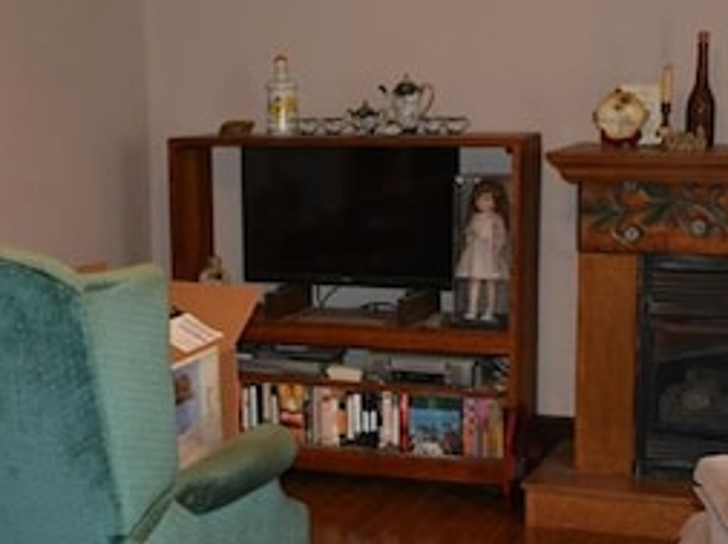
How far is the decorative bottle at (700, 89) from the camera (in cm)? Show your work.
Opposite edges: (701, 30), (701, 145)
Actual size ≈ 36.2 cm
Size in the image = 145 - 30 = 115 px
Focal length ≈ 1520 px
Depth = focal length · actual size / size in the image = 1520 · 36.2 / 115 = 478.5 cm
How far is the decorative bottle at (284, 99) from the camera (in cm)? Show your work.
Opposite edges: (282, 53), (282, 135)
Actual size ≈ 28.3 cm
Size in the image = 135 - 53 = 82 px
Depth = focal length · actual size / size in the image = 1520 · 28.3 / 82 = 524.6 cm
